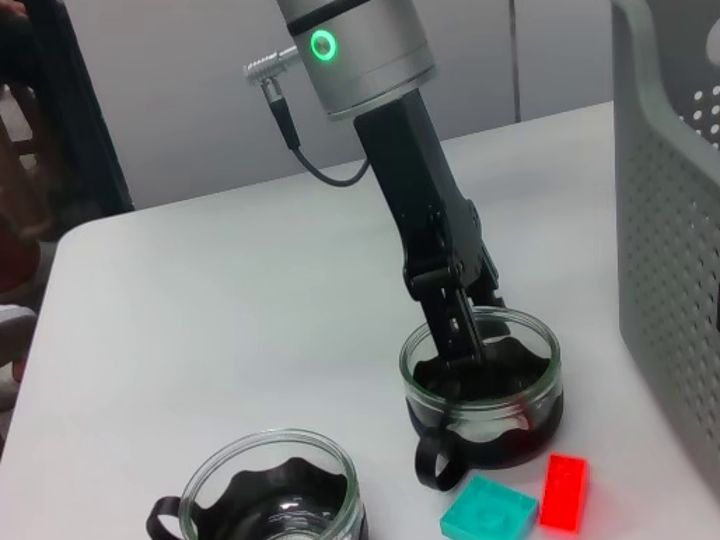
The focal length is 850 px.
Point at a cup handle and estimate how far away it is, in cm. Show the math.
Location: (437, 442)
Edge pixels: (423, 435), (452, 488)
Size in the image = √((452 − 423)² + (488 − 435)²) = 60 px
Real size ≈ 2.9 cm
Distance = focal length × real size / size in the image = 850 × 2.9 / 60 = 41.1 cm
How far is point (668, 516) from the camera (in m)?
0.360
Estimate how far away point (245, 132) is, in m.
0.790
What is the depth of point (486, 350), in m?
0.420
